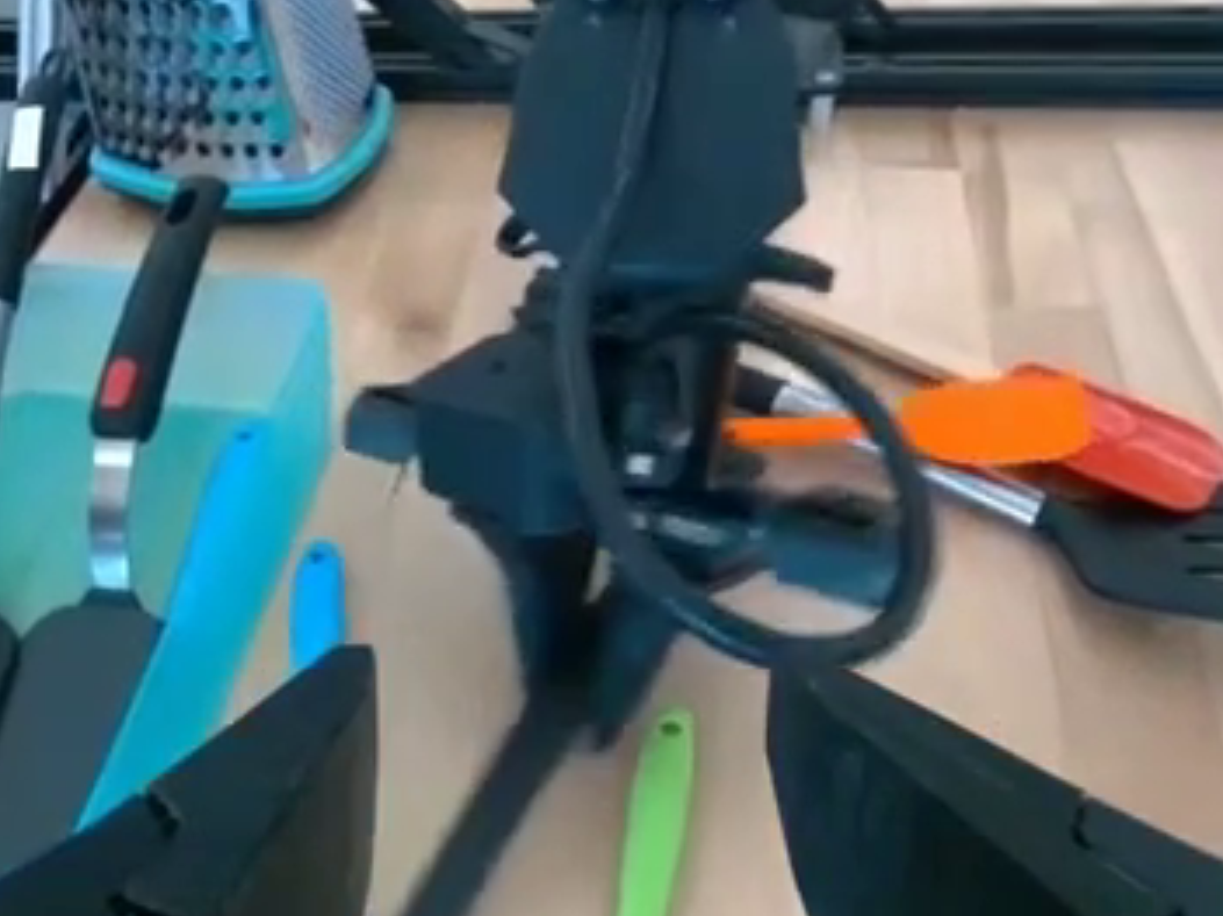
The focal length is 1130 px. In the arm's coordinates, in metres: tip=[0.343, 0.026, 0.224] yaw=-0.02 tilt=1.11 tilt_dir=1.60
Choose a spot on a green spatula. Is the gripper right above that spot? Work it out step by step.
Green spatula: pixel (667, 754)
Going straight down, the gripper lands: below the image
Gap right in the image ≈ 0.025 m
Gap up in the image ≈ 0.129 m
Image right, in the arm's axes = (cos(yaw), sin(yaw)) = (cos(-0.02), sin(-0.02)) = (1.000, -0.020)
Image up, in the arm's axes = (-sin(yaw), cos(yaw)) = (0.020, 1.000)
Move = gap right × image right + gap up × image up = 0.025 × (1.000, -0.020) + 0.129 × (0.020, 1.000) = (0.028, 0.129) m
Goal = tip + move = (0.343, 0.026) + (0.028, 0.129) = (0.371, 0.155) m
Distance to move = √(0.028² + 0.129²) = 0.132 m
Lined up (within 0.02 m)? 0.132 ≥ 0.02, so no
